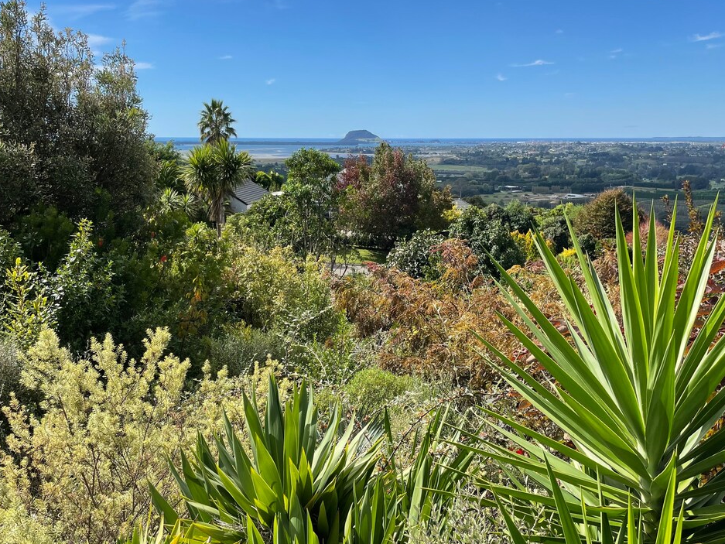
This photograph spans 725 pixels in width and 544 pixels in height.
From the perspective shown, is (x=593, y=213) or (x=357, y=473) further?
(x=593, y=213)

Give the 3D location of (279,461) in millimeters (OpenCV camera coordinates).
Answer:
(-387, 888, 2675)

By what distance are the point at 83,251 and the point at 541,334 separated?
637 cm

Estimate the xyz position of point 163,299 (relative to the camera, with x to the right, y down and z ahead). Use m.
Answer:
(-2.65, 0.36, 7.61)

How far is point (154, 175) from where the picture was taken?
1011cm

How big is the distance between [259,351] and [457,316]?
2.50m

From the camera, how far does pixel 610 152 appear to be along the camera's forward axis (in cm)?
5652

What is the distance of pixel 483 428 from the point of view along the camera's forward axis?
10.9 feet

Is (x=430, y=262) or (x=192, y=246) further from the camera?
(x=430, y=262)

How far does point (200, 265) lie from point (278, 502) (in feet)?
20.5

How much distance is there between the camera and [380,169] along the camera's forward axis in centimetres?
3007

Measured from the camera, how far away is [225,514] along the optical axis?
2675 mm

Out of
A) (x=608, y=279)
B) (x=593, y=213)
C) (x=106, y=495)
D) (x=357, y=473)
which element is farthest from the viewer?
(x=593, y=213)

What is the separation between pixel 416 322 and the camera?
742cm

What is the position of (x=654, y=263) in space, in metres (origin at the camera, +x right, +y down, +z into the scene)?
(0.97, -0.03, 1.83)

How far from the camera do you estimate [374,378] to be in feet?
18.4

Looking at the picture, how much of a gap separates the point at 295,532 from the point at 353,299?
6770 millimetres

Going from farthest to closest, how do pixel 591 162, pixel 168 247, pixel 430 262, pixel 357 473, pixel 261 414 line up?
pixel 591 162 > pixel 430 262 > pixel 168 247 > pixel 261 414 > pixel 357 473

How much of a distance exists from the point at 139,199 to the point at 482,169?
70.5 meters

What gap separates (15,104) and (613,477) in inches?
369

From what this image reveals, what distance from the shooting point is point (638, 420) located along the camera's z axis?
1.66 m

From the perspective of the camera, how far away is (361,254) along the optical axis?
26284mm

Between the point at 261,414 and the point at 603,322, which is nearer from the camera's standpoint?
the point at 603,322
